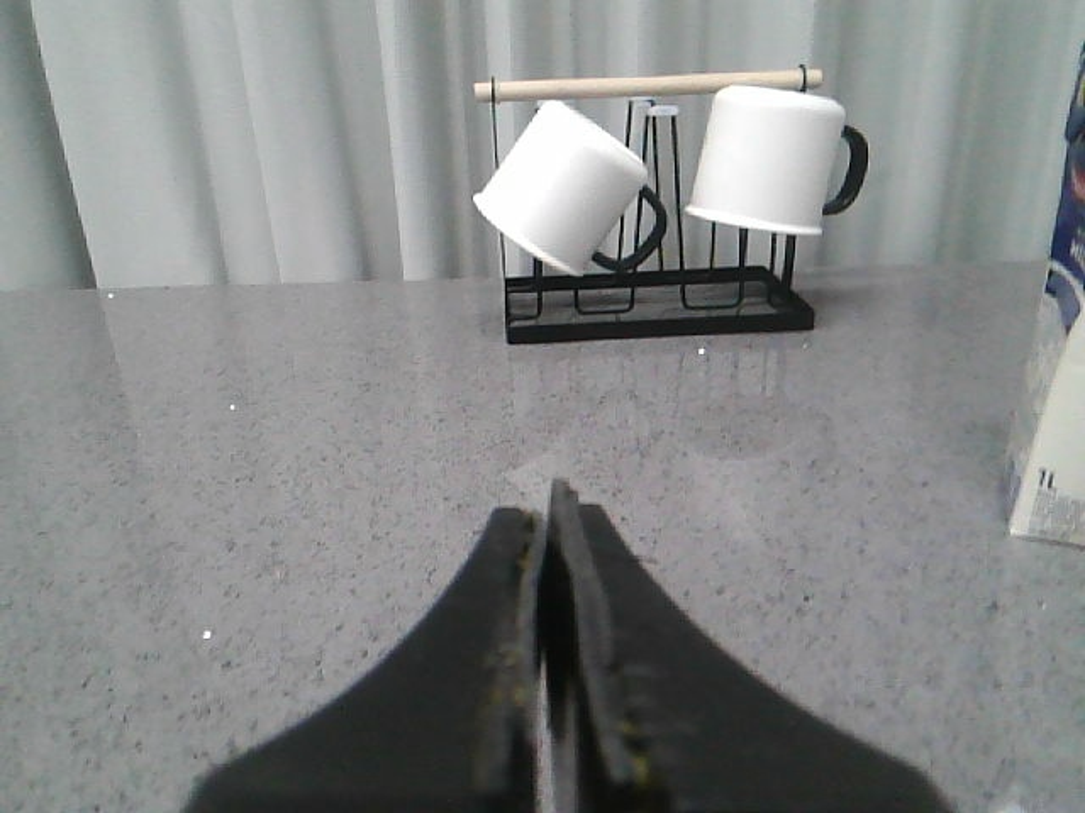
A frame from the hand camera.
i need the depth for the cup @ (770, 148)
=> Around 0.533 meters.
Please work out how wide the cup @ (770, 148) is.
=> 0.086 meters, roughly.
